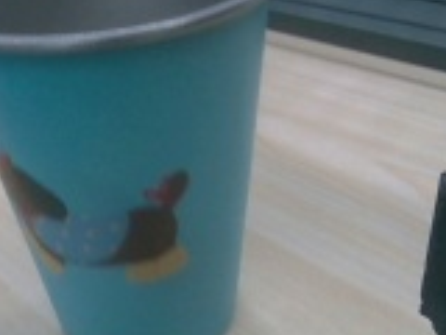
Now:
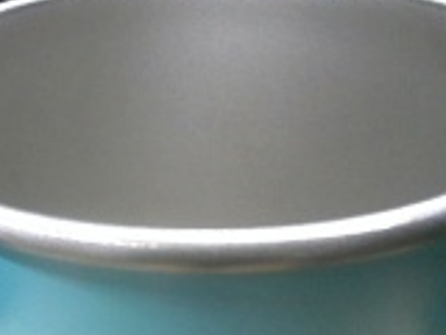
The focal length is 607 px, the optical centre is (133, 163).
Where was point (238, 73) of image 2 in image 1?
out of view
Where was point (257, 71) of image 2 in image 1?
out of view
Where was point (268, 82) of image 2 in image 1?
out of view
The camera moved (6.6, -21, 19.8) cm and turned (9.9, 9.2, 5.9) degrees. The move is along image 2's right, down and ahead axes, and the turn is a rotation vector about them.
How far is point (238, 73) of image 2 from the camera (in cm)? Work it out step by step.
Same point in image 1: out of view, so can't triangulate
Depth ≈ 13.2 cm
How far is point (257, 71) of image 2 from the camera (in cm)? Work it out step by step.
Same point in image 1: out of view, so can't triangulate
Depth ≈ 12.9 cm
